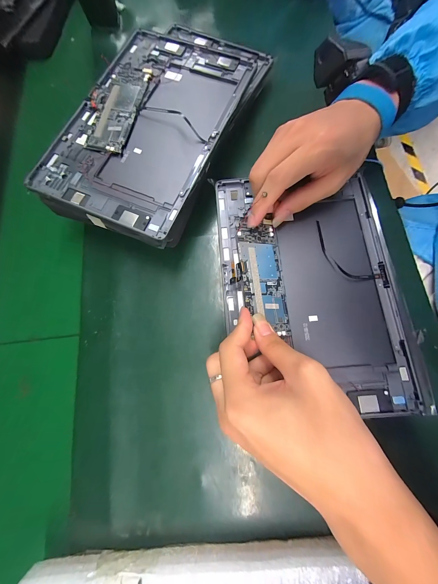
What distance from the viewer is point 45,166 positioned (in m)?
0.236

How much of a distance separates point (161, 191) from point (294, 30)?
43.3 centimetres

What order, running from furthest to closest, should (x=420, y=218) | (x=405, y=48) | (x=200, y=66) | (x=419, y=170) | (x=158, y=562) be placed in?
(x=419, y=170)
(x=420, y=218)
(x=200, y=66)
(x=405, y=48)
(x=158, y=562)

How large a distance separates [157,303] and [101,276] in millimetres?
75

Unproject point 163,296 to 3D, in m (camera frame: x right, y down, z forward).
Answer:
(-0.065, 0.005, 0.254)

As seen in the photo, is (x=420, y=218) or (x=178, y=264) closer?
(x=178, y=264)

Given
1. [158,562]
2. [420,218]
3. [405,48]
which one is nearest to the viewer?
[158,562]

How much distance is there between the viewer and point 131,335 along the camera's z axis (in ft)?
0.794

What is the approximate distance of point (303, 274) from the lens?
248 millimetres

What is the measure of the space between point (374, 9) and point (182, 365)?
75.7 cm

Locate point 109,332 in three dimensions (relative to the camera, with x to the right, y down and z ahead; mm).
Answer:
(-122, 45, 243)

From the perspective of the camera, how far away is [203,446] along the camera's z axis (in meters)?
0.213

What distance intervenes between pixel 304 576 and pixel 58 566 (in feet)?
0.649

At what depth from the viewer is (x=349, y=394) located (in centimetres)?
19.5

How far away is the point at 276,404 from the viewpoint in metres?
0.130

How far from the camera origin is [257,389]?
0.450 ft

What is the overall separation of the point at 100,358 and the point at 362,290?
0.944 ft

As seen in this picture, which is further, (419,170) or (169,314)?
(419,170)

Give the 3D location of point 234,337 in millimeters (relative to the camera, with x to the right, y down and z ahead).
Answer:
(12, 35, 168)

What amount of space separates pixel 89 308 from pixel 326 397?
0.249 metres

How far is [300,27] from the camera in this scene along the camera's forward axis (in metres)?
0.378

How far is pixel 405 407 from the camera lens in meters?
0.190

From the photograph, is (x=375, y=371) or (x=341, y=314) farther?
(x=341, y=314)
